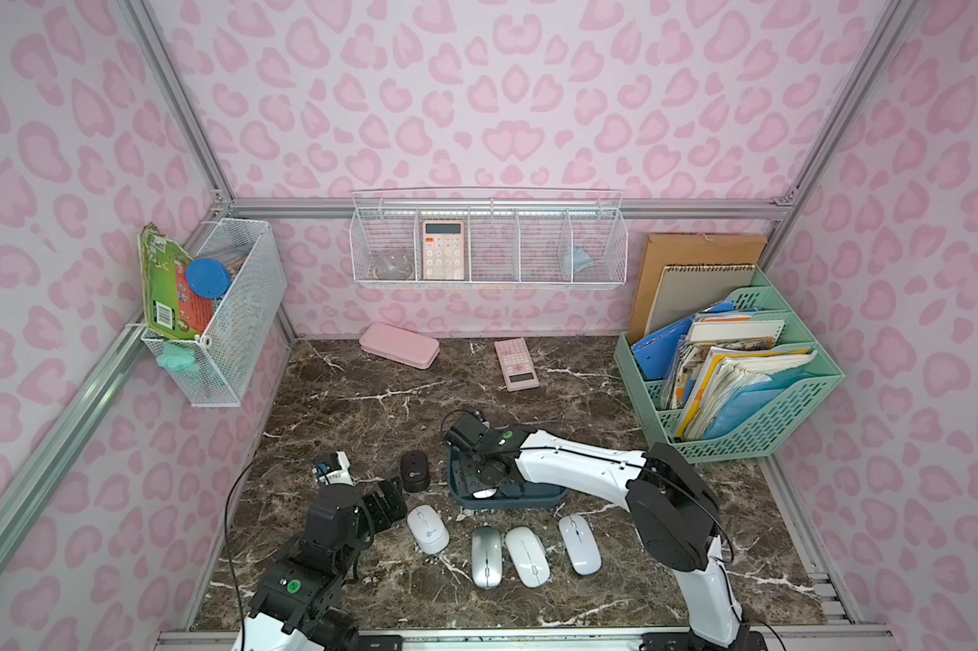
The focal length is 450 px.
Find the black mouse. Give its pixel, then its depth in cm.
(414, 464), 95.7 cm
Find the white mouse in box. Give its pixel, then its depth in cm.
(579, 541), 85.2 cm
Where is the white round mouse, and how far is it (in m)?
(425, 525), 0.871 m
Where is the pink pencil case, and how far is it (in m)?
(387, 341), 1.200 m
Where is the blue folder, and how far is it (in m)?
(652, 355), 1.021 m
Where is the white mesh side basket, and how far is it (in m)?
(217, 368), 0.738 m
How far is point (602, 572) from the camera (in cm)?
83.9
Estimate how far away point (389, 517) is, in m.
0.704
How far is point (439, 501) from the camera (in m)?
0.935
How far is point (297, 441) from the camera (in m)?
1.027
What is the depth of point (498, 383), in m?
1.126
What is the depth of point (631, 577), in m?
0.835
